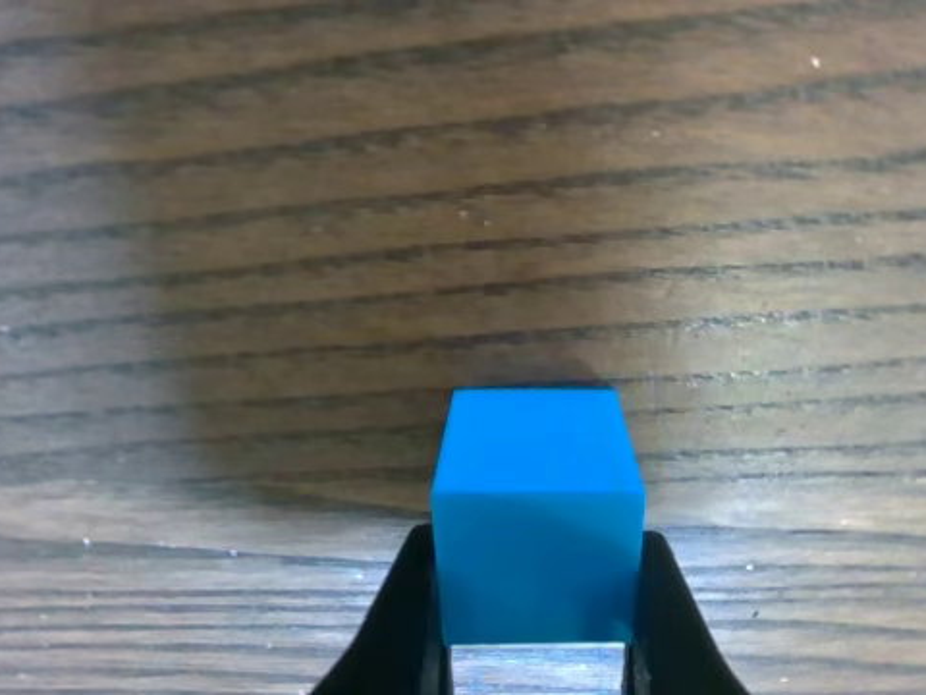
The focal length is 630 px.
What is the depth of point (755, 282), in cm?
9.4
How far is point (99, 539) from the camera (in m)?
0.107
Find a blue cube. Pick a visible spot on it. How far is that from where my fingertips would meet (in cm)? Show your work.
Where the fingertips would meet: at (545, 548), depth ≈ 9.9 cm
Blue cube: at (539, 489), depth ≈ 7.4 cm
Ahead = object depth − fingertip depth = 7.4 − 9.9 = -2.5 cm
Right of the fingertips ≈ -0.1 cm
Down from the fingertips ≈ -1.5 cm
Straight-line distance = √(ahead² + right² + down²) = √((-2.5)² + (-0.1)² + (-1.5)²) = 2.9 cm
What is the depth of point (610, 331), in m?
0.097
